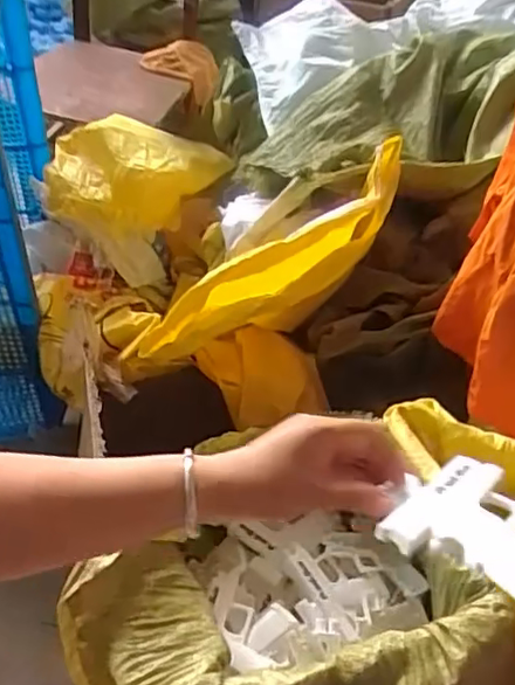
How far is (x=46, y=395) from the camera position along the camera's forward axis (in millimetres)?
1179

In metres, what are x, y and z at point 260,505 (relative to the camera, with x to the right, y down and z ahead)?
(0.002, 0.109, 0.446)

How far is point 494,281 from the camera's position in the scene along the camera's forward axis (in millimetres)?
927

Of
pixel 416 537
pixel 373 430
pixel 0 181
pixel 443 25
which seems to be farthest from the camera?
pixel 443 25

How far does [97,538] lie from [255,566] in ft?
1.634

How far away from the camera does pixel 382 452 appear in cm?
47.2

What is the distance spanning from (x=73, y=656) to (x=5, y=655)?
608mm

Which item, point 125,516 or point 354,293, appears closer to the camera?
point 125,516

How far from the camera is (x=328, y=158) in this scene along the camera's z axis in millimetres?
1175

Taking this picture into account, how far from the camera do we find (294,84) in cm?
133.7

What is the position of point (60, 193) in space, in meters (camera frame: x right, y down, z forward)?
(-0.326, -0.246, 1.121)

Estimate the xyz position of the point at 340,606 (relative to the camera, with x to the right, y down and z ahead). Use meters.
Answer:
(0.105, 0.337, 0.848)

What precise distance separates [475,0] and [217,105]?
684 millimetres

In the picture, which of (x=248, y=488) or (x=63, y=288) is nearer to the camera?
(x=248, y=488)

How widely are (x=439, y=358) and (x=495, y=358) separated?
152 millimetres

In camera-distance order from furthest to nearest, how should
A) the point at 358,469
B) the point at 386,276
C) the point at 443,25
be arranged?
the point at 443,25
the point at 386,276
the point at 358,469

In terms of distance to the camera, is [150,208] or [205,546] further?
[150,208]

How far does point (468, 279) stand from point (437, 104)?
428 millimetres

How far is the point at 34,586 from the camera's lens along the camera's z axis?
3.824 feet

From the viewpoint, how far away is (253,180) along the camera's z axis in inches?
49.24

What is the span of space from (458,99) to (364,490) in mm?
1092

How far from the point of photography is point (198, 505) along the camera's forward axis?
0.446m

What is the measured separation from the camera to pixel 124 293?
1.204 meters
